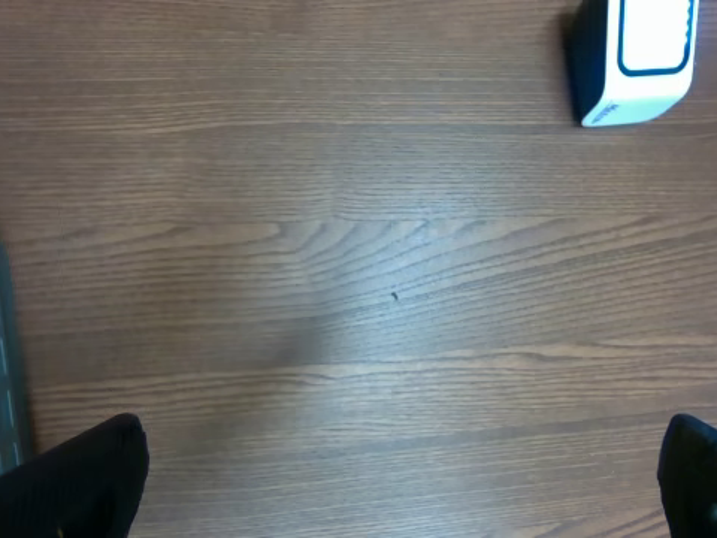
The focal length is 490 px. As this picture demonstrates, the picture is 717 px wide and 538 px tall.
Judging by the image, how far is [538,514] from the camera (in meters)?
0.43

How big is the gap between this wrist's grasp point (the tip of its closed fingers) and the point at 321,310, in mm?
334

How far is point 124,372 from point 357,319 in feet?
0.64

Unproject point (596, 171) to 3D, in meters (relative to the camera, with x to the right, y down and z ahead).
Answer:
(0.237, -0.097, 0.464)

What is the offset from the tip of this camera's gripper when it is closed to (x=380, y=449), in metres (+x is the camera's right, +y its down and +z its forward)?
(0.013, 0.123, 0.327)

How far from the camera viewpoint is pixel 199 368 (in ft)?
1.35

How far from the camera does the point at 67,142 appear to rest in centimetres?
41.6

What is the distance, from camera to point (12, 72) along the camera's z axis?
416mm

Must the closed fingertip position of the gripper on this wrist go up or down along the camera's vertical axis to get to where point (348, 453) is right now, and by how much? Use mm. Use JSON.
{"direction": "down", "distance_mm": 125}

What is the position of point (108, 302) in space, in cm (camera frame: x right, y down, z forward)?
(-20.3, 2.8, 40.9)

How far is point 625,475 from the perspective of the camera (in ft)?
1.46

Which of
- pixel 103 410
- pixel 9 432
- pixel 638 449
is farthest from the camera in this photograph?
pixel 638 449

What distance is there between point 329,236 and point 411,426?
7.20 inches

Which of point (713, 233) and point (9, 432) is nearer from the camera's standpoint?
point (9, 432)

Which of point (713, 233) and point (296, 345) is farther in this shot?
point (713, 233)

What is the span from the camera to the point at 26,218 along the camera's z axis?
0.41 metres

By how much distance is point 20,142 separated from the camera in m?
0.41

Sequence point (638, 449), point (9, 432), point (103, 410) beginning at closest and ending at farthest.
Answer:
1. point (9, 432)
2. point (103, 410)
3. point (638, 449)

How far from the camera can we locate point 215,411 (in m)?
0.41

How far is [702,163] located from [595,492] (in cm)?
35.1

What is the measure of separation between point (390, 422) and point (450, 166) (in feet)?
0.78

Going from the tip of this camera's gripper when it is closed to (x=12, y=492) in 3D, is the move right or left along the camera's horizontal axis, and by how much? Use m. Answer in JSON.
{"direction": "left", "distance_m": 0.051}

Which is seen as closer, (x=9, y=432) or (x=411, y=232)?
(x=9, y=432)

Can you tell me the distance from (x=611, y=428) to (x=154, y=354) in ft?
1.38

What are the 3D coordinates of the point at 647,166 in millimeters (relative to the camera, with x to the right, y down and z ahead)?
(294, -104, 471)

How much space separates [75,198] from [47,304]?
0.09 meters

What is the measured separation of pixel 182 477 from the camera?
0.41 m
